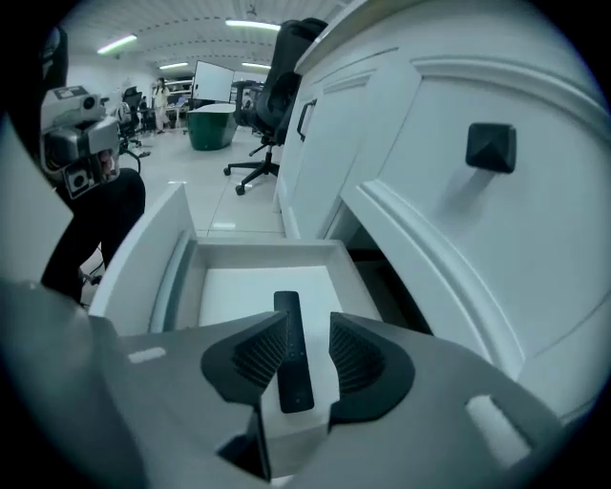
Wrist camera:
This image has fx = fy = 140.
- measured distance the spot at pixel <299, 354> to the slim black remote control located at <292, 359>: 1.0 cm
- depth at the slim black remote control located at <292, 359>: 14.0 cm
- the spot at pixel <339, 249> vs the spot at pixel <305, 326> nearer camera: The spot at pixel <305, 326>
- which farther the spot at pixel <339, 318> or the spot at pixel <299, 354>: The spot at pixel <299, 354>
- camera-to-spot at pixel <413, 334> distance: 6.1 cm
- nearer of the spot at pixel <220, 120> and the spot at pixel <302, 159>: The spot at pixel <302, 159>
